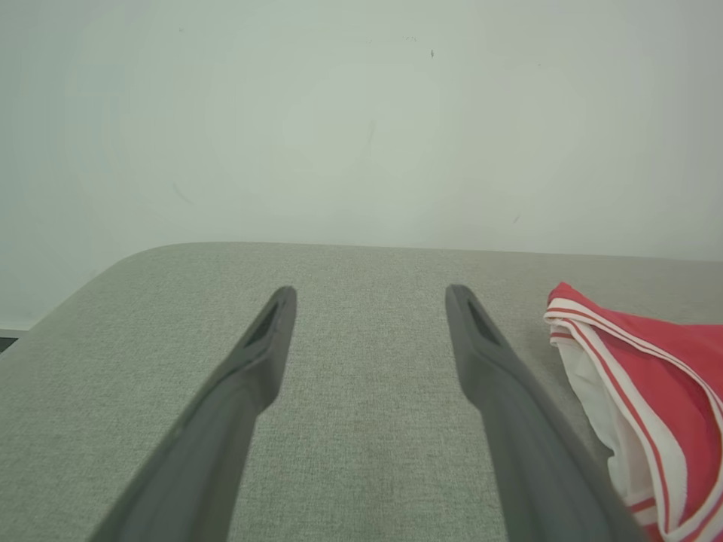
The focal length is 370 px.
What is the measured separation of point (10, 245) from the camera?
66.9 cm

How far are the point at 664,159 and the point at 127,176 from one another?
913mm

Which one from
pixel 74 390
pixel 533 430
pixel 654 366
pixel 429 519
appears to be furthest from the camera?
pixel 74 390

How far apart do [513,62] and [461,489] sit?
0.573 metres

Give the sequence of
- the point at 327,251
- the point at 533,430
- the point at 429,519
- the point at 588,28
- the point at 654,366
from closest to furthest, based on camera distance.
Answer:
the point at 533,430 < the point at 429,519 < the point at 654,366 < the point at 327,251 < the point at 588,28

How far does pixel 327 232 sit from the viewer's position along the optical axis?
25.99 inches

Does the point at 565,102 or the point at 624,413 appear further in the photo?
the point at 565,102

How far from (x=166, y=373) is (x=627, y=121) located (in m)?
0.726

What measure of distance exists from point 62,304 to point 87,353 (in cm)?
11.9

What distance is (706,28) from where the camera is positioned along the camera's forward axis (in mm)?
513

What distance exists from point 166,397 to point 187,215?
459mm

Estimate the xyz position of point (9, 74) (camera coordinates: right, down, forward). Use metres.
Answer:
(-0.545, -0.303, 0.537)

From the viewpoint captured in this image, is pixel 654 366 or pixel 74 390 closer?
pixel 654 366

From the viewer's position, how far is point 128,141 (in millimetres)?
585

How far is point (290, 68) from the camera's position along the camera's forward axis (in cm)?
53.8

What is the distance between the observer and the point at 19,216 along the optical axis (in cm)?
64.3

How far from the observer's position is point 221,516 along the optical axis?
0.063 m

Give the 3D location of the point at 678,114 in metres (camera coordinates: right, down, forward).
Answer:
(0.521, -0.256, 0.571)

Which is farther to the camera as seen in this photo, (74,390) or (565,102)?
(565,102)

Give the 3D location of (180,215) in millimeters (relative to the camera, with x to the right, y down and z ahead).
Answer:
(-316, -97, 643)

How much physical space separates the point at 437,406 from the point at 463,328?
0.579 ft

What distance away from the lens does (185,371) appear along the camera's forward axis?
0.278 metres

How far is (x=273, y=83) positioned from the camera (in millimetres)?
547
